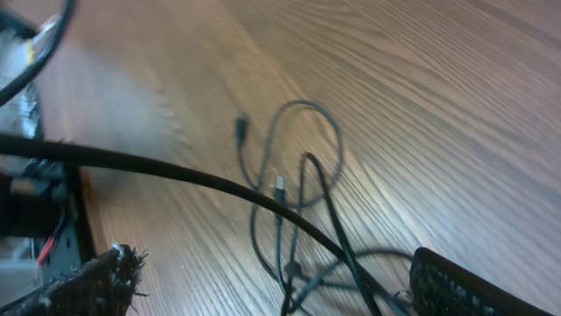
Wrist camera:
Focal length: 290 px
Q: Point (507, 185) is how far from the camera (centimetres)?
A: 24.6 centimeters
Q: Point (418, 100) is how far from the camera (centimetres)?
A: 29.9 centimeters
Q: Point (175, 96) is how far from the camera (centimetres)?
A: 44.5 centimeters
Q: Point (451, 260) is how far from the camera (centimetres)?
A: 24.4 centimeters
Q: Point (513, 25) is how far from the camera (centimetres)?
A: 28.7 centimeters
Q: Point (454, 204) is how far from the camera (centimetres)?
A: 25.6 centimeters
